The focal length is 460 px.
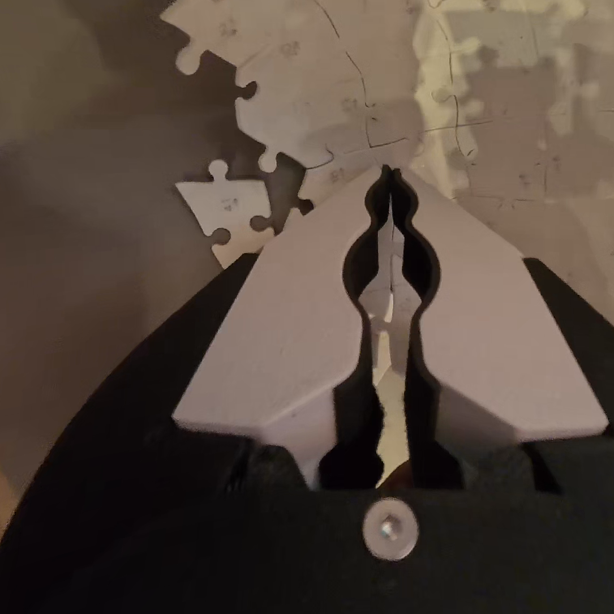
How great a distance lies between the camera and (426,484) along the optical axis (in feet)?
0.618

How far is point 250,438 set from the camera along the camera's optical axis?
70 millimetres

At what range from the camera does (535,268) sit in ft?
0.281

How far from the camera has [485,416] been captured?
66 millimetres

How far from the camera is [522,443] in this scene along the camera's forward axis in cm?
6.3

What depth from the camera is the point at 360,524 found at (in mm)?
56

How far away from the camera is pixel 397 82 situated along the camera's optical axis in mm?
118

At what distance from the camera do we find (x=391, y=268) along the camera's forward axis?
15.7cm

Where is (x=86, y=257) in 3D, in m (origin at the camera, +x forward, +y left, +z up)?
(0.153, 0.064, 0.018)

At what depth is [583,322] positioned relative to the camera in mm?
75

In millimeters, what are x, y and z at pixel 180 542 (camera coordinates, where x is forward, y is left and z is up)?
(58, 12, -23)

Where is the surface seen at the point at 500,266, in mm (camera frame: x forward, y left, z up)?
(87, -40, 8)
